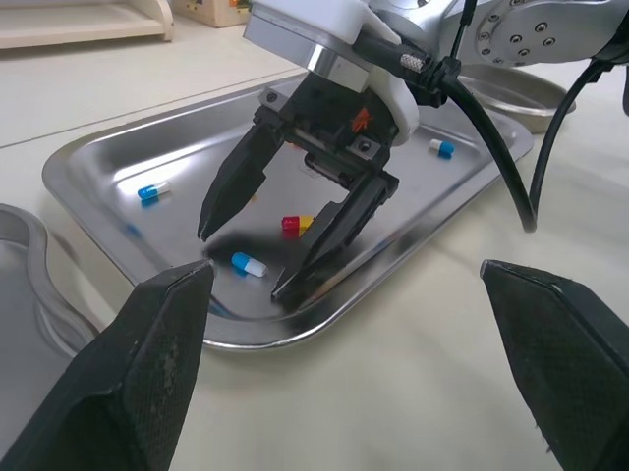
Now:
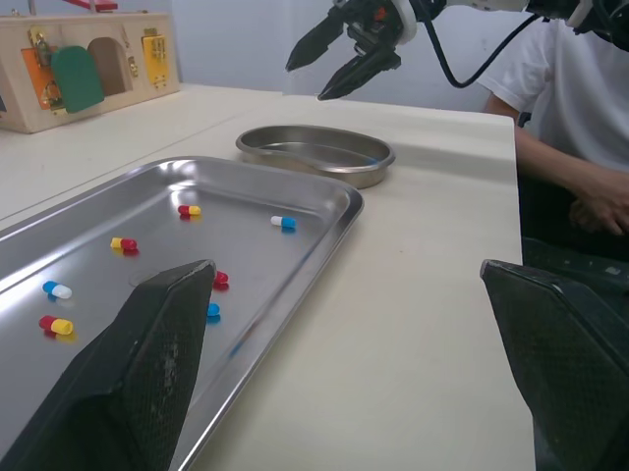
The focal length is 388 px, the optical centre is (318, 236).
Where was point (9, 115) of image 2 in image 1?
[203, 8]
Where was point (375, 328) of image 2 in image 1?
[520, 260]
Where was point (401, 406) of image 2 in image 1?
hidden
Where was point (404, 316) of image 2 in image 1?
[552, 258]
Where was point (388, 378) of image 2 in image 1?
hidden
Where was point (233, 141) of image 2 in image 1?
hidden
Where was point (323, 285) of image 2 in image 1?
[473, 211]
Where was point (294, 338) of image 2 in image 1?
[440, 247]
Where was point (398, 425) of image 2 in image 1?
hidden
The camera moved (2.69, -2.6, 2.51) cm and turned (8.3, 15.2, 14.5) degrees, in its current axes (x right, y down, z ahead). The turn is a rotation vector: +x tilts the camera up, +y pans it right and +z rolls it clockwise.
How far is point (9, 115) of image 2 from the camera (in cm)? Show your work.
In image 1: (203, 8)
Lens distortion: too large to triangulate
Estimated depth ≈ 50.0 cm
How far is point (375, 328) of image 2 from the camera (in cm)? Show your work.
In image 1: (520, 260)
Lens distortion: small
Corrected for the turn = (520, 260) rotated by (-8.3, -15.2, -14.5) degrees = (411, 277)
Shift in y = 277 - 328 = -51 px
Pixels from centre = 277 - 236 = 41 px
Depth = (focal length · move down - pixels from centre · move ahead) / shift = (388 · (-2.6) - 41 · 2.51) / (-51) = (-1008.8 - 102.91) / (-51) = -1111.71 / (-51) = 21.8 cm
